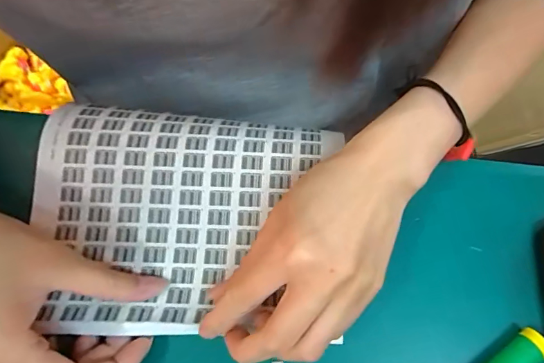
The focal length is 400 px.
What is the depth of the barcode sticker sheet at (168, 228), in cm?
26.5
